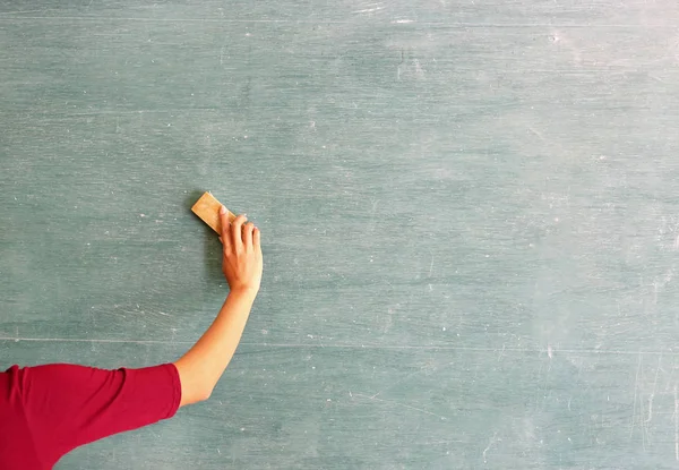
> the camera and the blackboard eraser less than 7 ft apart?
Yes
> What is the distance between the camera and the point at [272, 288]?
5.1 ft
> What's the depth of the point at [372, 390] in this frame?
5.1 ft
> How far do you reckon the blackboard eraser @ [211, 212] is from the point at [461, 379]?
1.9 ft
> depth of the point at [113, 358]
5.1 ft
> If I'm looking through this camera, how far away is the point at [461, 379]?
5.1 ft
